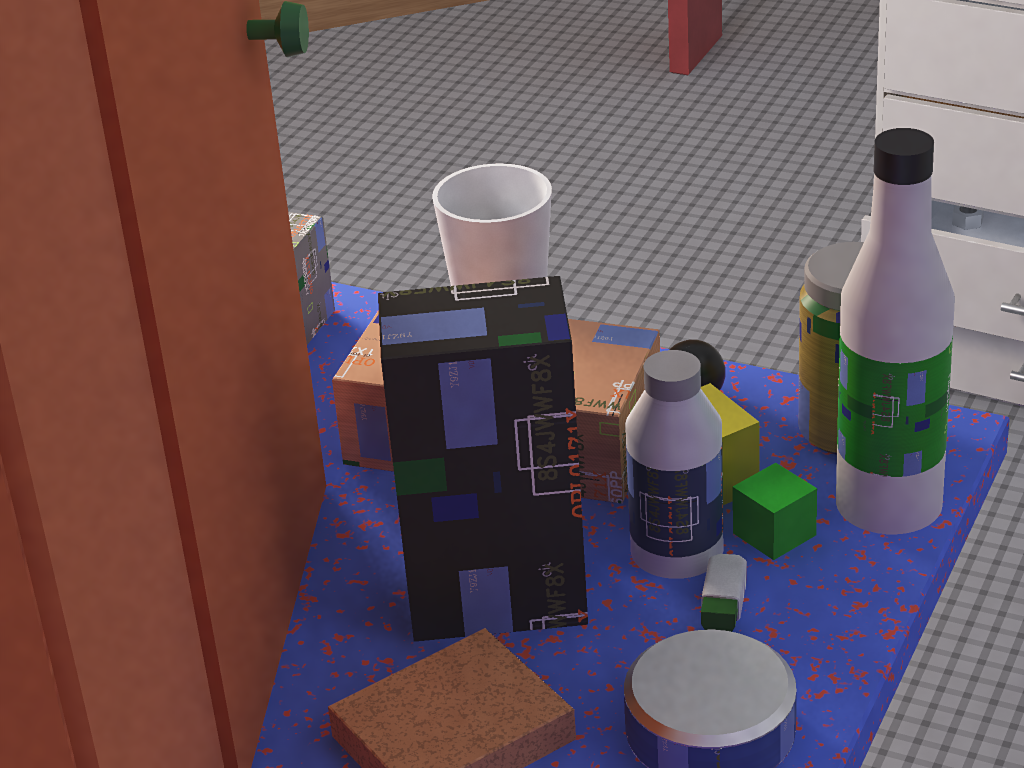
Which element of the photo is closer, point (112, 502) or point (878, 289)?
point (112, 502)

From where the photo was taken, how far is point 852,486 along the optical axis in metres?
1.208

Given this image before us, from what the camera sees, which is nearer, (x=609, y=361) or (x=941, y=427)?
(x=941, y=427)

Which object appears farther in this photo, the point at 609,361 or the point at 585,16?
the point at 585,16

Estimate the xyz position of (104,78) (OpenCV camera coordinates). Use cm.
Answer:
(-16.0, -12.0, 85.2)

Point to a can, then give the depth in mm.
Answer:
[710, 703], 1058 mm

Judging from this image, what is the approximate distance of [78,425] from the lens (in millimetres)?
724

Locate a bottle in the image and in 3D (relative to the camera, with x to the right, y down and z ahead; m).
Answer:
[674,470], at (0.086, 0.046, 1.151)

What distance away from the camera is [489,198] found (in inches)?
54.13

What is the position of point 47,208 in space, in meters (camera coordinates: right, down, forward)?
(-0.151, -0.057, 0.708)

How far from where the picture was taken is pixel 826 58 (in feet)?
12.262

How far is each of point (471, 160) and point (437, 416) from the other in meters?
2.461

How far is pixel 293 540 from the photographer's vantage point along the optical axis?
1.187 metres

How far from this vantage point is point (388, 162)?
11.567ft

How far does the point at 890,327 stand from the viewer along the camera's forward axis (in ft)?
3.730

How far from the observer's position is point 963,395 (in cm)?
288.3

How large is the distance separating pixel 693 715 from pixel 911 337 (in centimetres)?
23.8

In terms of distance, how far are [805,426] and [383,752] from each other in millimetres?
355

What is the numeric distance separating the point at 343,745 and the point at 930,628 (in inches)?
59.87
